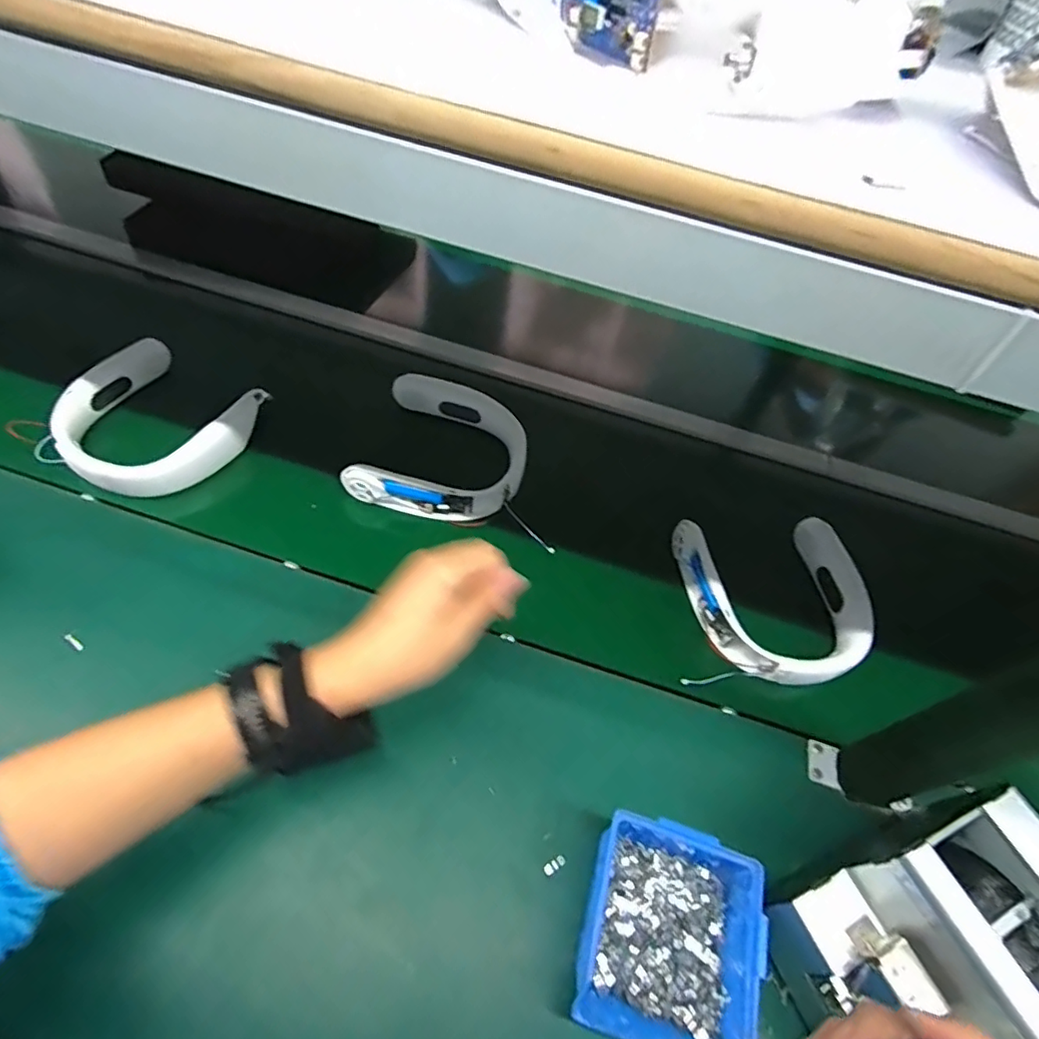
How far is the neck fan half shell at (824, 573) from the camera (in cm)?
64.0
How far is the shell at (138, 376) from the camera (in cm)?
66.8
